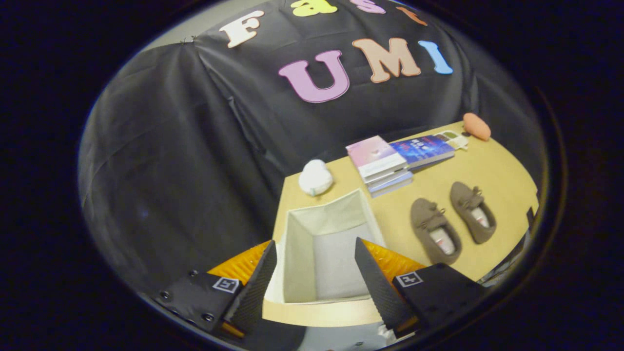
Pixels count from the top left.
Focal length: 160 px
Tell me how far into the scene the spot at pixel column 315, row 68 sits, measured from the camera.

It's roughly 571 millimetres from the lens.

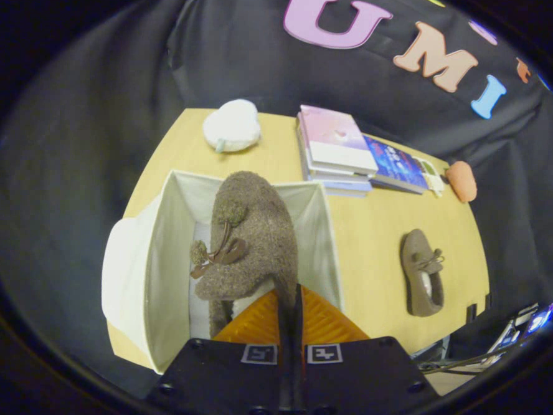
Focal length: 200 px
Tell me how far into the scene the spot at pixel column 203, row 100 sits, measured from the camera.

It's roughly 659 millimetres from the lens.

